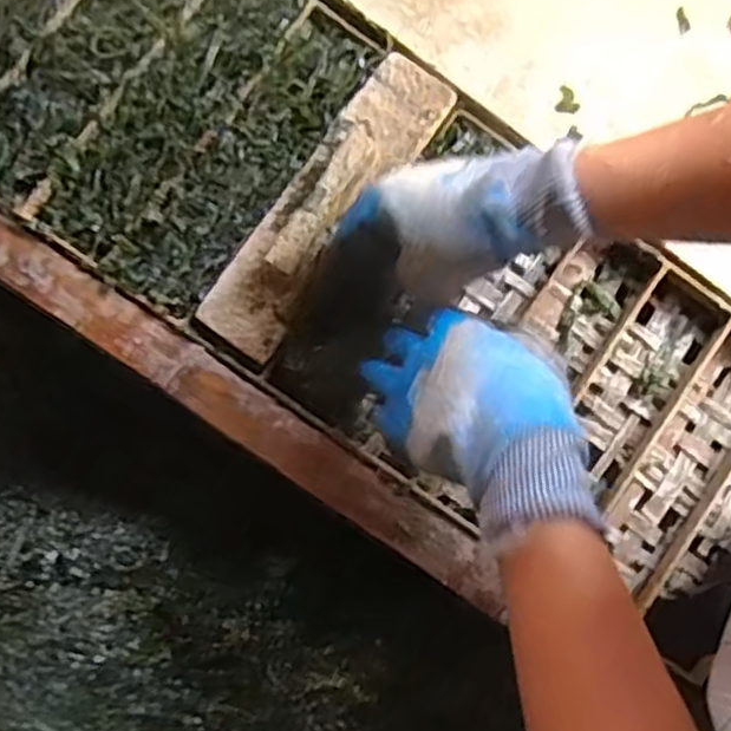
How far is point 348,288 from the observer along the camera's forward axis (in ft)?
1.686

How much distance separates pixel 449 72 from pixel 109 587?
424 millimetres

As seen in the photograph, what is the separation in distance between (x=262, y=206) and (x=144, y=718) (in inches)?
13.84

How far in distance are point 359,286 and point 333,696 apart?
280 mm

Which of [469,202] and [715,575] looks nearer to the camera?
[469,202]

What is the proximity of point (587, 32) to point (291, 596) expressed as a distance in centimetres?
44.9

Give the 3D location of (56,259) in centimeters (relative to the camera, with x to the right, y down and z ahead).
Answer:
(-18.9, -6.4, 54.1)

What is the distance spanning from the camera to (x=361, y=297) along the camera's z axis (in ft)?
1.685

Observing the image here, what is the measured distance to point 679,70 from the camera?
567 millimetres

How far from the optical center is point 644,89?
56.1cm

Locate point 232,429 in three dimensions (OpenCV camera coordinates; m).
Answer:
(-0.081, 0.043, 0.523)

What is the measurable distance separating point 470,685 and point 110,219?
1.350ft

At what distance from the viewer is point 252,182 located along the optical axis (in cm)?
54.5

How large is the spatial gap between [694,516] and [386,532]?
0.218 metres

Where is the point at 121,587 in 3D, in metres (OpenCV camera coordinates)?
(-0.167, 0.158, 0.575)

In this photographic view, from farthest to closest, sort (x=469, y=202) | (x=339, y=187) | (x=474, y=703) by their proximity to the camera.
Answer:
(x=474, y=703)
(x=339, y=187)
(x=469, y=202)

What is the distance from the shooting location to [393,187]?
443 millimetres

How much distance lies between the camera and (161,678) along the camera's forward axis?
0.556 m

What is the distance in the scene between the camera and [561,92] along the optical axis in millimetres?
552

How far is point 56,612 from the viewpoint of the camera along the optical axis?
1.827 feet

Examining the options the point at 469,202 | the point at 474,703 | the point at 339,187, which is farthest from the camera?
the point at 474,703

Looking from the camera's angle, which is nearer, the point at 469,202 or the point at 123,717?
the point at 469,202
